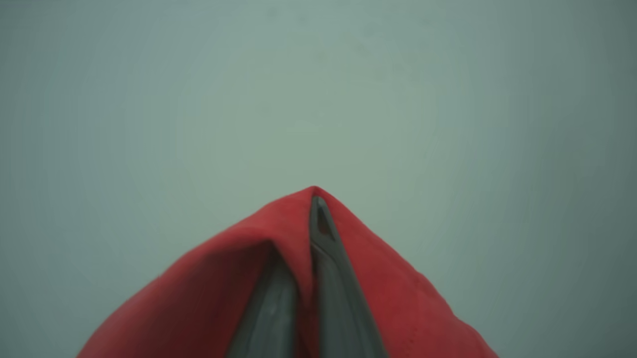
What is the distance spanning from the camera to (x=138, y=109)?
479 mm

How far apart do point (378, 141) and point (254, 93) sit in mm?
292

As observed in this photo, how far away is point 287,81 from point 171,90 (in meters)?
0.240

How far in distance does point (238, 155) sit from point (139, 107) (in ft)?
0.710

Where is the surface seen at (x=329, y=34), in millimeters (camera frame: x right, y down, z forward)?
(23, -366, 535)

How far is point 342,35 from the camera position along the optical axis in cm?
53.9

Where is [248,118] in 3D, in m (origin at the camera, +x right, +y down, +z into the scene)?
(-0.149, -0.170, 0.514)

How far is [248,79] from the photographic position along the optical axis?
51.5 centimetres

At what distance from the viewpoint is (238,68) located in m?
0.513

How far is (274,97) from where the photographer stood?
20.56 inches

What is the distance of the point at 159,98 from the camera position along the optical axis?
48.8 cm

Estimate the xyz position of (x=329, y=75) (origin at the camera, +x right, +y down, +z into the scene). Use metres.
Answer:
(0.022, -0.274, 0.540)

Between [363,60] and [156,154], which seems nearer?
[156,154]

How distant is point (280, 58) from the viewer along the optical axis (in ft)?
1.713

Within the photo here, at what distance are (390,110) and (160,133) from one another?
1.626 ft

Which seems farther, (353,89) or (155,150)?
(353,89)

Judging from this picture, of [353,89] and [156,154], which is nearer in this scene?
[156,154]

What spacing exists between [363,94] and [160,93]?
429 mm

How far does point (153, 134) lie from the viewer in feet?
1.584

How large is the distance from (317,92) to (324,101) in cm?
2.5

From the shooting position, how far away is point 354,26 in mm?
538
